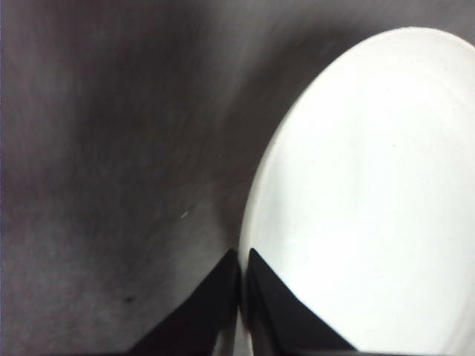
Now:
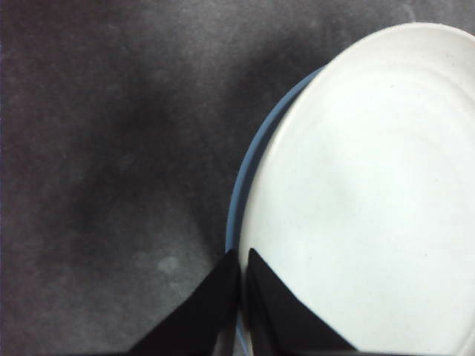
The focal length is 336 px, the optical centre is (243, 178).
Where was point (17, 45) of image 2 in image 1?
out of view
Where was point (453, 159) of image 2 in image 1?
out of view
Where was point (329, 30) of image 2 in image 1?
out of view
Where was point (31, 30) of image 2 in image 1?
out of view
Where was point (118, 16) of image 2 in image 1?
out of view
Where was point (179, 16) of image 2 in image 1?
out of view
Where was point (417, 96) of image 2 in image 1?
out of view
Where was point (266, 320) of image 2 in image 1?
on the gripper
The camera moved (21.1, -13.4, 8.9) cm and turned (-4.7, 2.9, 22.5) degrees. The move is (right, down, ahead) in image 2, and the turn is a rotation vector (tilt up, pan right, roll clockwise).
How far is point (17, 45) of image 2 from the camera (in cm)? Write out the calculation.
Same point in image 1: out of view, so can't triangulate
Estimated depth ≈ 14.7 cm
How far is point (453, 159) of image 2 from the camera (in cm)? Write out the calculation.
Same point in image 1: out of view, so can't triangulate
Estimated depth ≈ 19.1 cm
